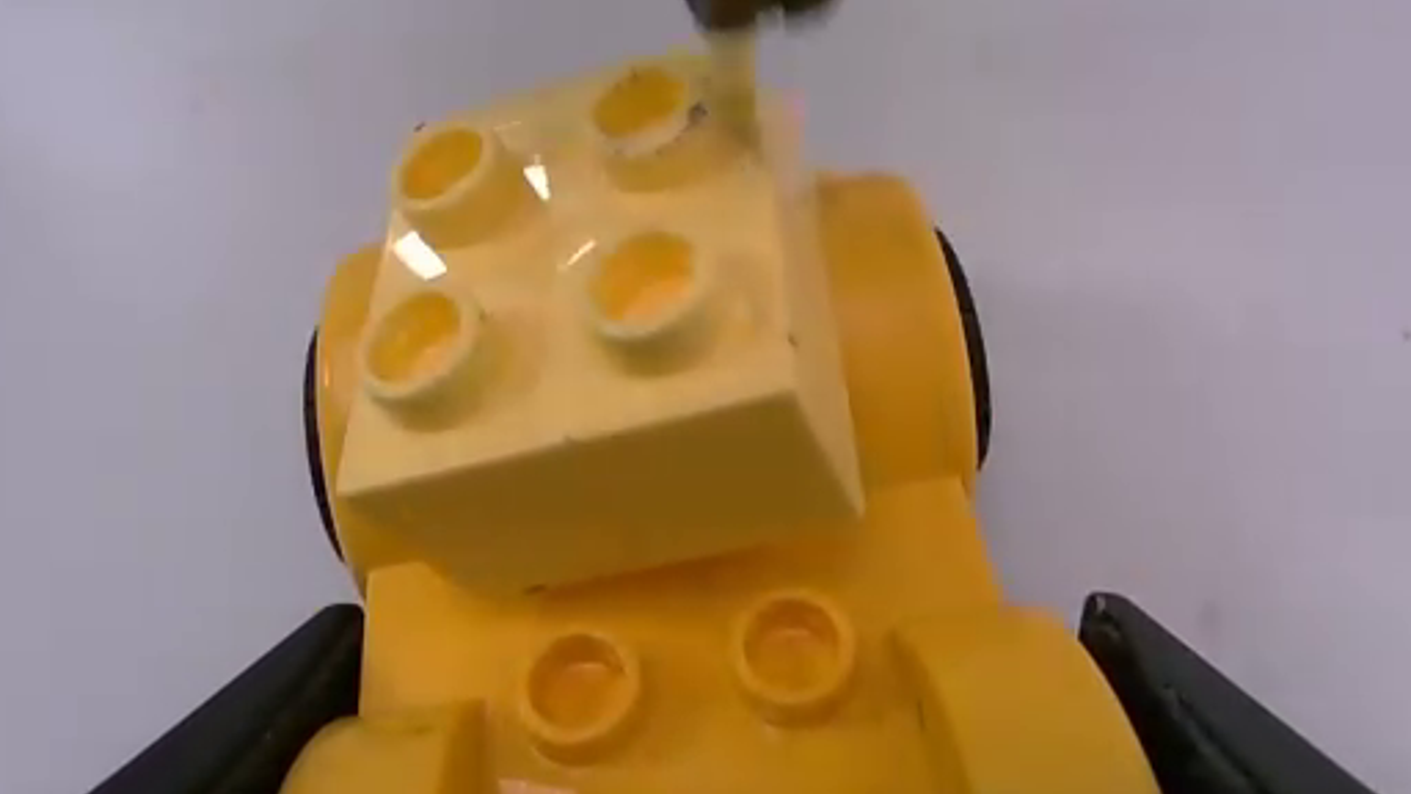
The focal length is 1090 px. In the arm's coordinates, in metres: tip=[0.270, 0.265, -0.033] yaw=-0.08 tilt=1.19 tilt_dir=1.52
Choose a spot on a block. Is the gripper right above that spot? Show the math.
Block: at (604, 392)
Where the gripper would land: (722, 663)
Offset right in the picture: about -0.004 m
Offset up in the picture: about 0.005 m
Picture right, in the arm's axes = (cos(yaw), sin(yaw)) = (cos(-0.08), sin(-0.08)) = (0.997, -0.080)
Picture up, in the arm's axes = (-sin(yaw), cos(yaw)) = (0.080, 0.997)
Move = offset right * picture right + offset up * picture up = -0.004 * (0.997, -0.080) + 0.005 * (0.080, 0.997) = (-0.004, 0.005) m
Goal = tip + move = (0.270, 0.265) + (-0.004, 0.005) = (0.266, 0.270) m
Distance to move = sqrt((-0.004)^2 + 0.005^2) = 0.006 m
Lined up (within 0.02 m)? 0.006 < 0.02, so yes
